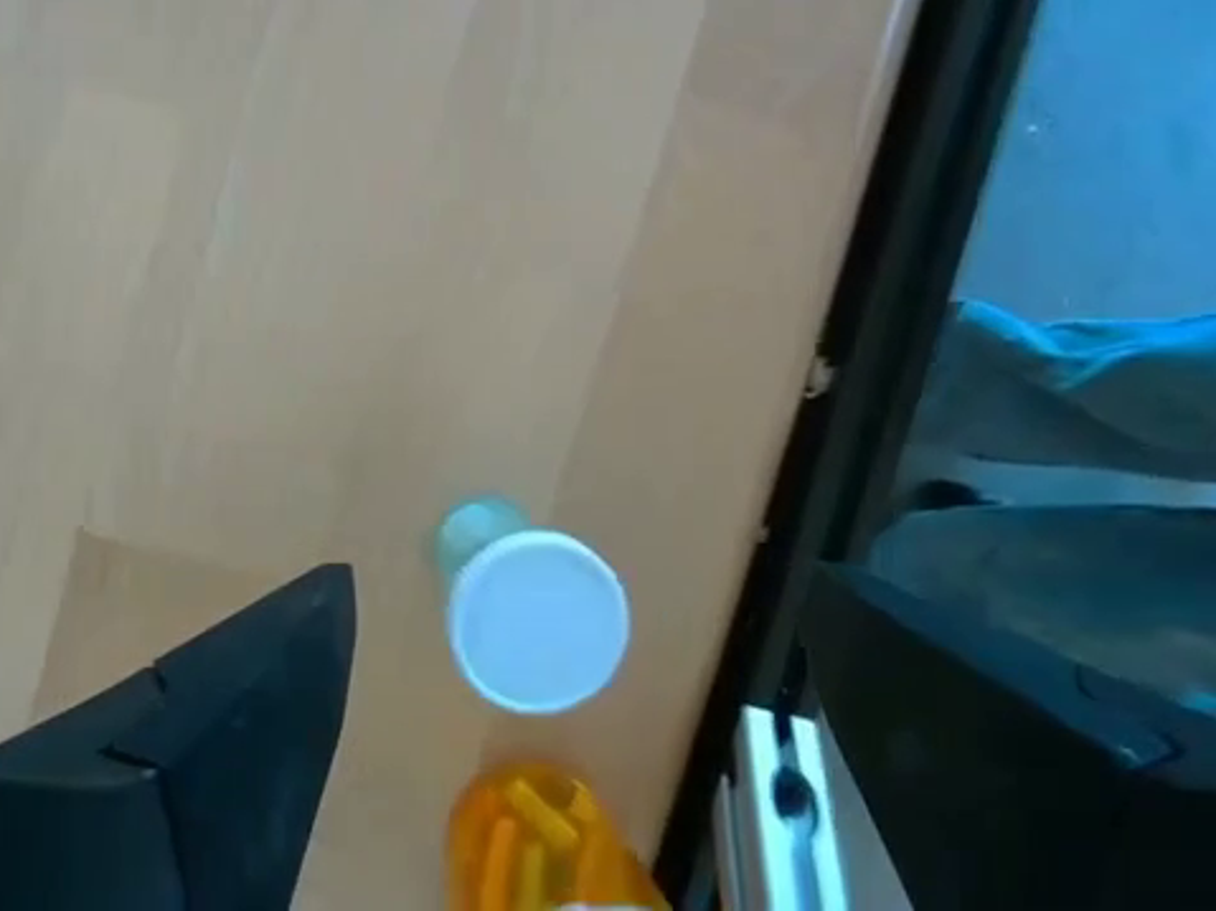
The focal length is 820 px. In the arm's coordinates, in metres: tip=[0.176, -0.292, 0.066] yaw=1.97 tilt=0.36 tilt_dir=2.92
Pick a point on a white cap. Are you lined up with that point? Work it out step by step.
White cap: pixel (536, 615)
Spot straight below the gripper: (552, 589)
Offset right in the image ≈ -0.003 m
Offset up in the image ≈ -0.004 m
Image right, in the arm's axes = (cos(yaw), sin(yaw)) = (cos(1.97), sin(1.97)) = (-0.389, 0.921)
Image up, in the arm's axes = (-sin(yaw), cos(yaw)) = (-0.921, -0.389)
Move = offset right × image right + offset up × image up = -0.003 × (-0.389, 0.921) + (-0.004) × (-0.921, -0.389) = (0.005, -0.001) m
Goal = tip + move = (0.176, -0.292) + (0.005, -0.001) = (0.181, -0.293) m
Length of the move = √(0.005² + (-0.001)²) = 0.005 m
Lined up (within 0.02 m)? 0.005 < 0.02, so yes
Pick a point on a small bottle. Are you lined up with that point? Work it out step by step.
Small bottle: pixel (544, 858)
Spot straight below the gripper: (552, 589)
Offset right in the image ≈ 0.013 m
Offset up in the image ≈ -0.070 m
Image right, in the arm's axes = (cos(yaw), sin(yaw)) = (cos(1.97), sin(1.97)) = (-0.389, 0.921)
Image up, in the arm's axes = (-sin(yaw), cos(yaw)) = (-0.921, -0.389)
Move = offset right × image right + offset up × image up = 0.013 × (-0.389, 0.921) + (-0.070) × (-0.921, -0.389) = (0.059, 0.039) m
Goal = tip + move = (0.176, -0.292) + (0.059, 0.039) = (0.235, -0.253) m
Length of the move = √(0.059² + 0.039²) = 0.071 m
Lined up (within 0.02 m)? 0.071 ≥ 0.02, so no
